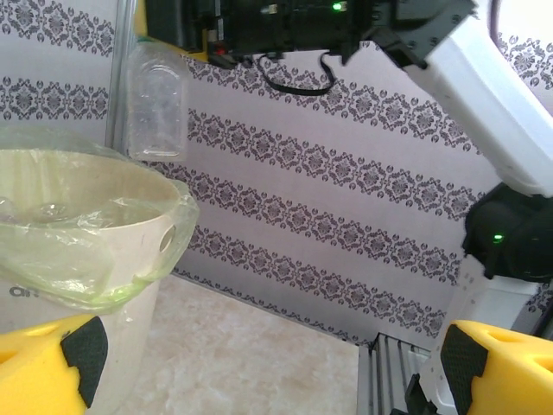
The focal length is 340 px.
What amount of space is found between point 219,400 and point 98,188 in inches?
14.80

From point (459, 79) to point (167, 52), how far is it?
0.871 feet

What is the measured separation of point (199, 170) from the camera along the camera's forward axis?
2.612 feet

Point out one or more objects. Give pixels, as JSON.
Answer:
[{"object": "clear bottle", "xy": [157, 98]}]

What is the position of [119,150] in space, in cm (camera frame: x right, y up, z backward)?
(-36.9, 14.8, -82.7)

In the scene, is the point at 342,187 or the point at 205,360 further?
the point at 342,187

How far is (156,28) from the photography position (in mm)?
294

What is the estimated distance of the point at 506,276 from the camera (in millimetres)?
338

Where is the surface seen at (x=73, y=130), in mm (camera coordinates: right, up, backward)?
(-414, 169, -709)

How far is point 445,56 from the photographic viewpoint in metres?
0.278

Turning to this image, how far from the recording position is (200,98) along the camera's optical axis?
749mm

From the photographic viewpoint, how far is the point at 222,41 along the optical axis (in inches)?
11.43

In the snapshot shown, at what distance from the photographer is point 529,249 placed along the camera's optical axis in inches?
12.44

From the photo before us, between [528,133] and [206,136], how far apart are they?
0.608m

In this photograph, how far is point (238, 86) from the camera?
0.719 metres

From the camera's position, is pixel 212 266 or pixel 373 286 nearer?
pixel 373 286

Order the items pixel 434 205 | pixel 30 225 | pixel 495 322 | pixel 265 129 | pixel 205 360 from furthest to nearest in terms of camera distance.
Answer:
1. pixel 265 129
2. pixel 434 205
3. pixel 205 360
4. pixel 495 322
5. pixel 30 225

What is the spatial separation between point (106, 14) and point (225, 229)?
52.2cm
